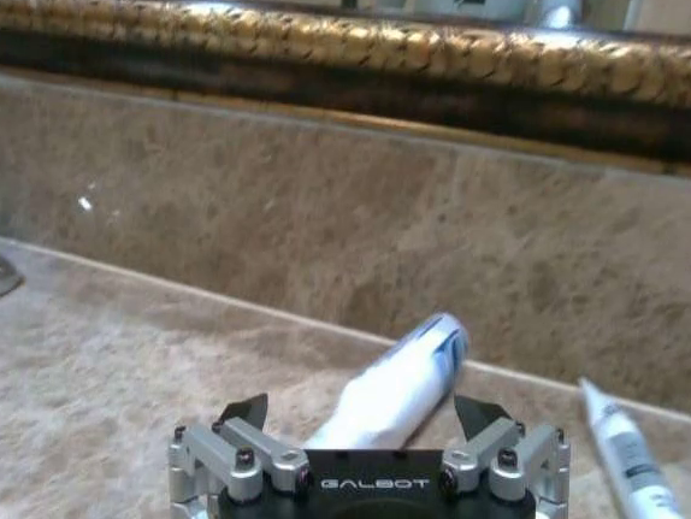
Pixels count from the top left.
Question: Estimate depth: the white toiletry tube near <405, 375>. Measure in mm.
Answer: ~235 millimeters

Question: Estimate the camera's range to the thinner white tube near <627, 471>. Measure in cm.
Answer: ~21.5 centimeters

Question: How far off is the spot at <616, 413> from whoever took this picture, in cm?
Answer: ~24.8 centimeters

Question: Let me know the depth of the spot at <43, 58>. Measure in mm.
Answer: ~333 millimeters

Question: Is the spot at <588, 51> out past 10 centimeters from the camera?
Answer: yes

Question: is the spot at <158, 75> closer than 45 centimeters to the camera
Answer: yes

